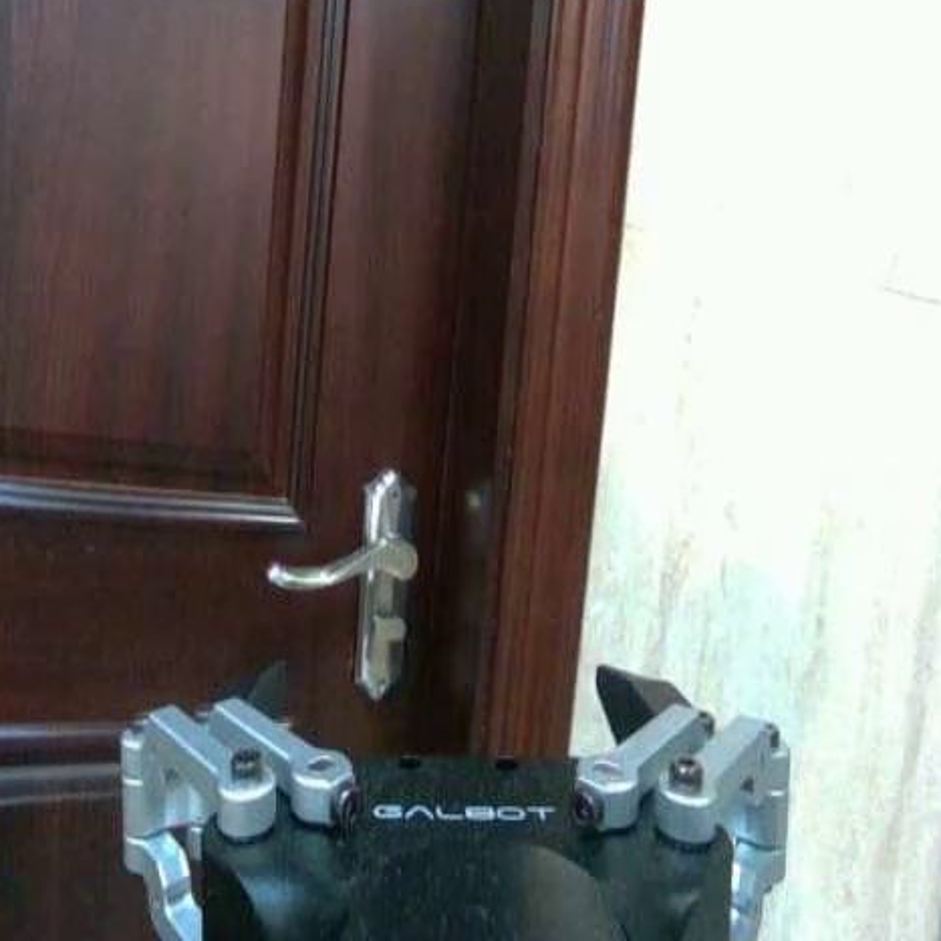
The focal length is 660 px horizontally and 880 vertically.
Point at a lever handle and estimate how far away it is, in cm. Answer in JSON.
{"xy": [389, 557], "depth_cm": 51.6}
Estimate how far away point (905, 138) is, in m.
0.580
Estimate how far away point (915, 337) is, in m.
0.602
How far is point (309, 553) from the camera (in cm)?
53.8
